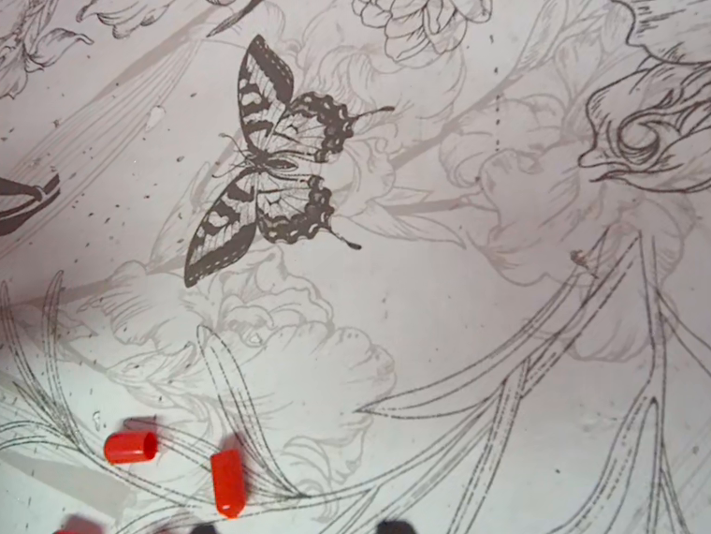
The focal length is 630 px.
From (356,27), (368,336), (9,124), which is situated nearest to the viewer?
(368,336)

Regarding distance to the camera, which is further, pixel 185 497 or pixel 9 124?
pixel 9 124

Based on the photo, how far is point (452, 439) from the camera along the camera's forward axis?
0.617 ft

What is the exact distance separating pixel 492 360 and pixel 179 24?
0.17m

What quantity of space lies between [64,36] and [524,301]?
225 mm

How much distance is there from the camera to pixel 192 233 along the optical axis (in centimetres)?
22.8

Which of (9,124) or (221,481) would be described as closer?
(221,481)

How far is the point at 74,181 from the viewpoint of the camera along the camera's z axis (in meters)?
0.25

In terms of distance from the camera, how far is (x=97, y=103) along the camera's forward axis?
255 millimetres

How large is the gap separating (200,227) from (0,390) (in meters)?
0.10

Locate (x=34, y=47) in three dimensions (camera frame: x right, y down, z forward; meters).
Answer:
(-0.151, -0.096, 0.274)

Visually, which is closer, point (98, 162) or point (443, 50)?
point (443, 50)

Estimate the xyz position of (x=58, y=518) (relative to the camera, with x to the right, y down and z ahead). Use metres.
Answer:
(-0.107, 0.083, 0.226)

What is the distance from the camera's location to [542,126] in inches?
7.67

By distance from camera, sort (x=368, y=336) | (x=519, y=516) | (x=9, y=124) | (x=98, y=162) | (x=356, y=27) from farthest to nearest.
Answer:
(x=9, y=124) > (x=98, y=162) > (x=356, y=27) > (x=368, y=336) > (x=519, y=516)

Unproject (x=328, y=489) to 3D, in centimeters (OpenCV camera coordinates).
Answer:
(-0.9, 6.1, 19.7)

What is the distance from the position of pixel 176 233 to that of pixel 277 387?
0.07 metres

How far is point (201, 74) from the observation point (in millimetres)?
240

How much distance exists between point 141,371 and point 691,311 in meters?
0.17

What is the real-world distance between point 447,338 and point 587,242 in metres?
0.05

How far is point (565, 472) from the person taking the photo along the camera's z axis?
0.584 feet

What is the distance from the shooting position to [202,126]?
0.771 feet

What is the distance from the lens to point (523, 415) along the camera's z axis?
18.4cm
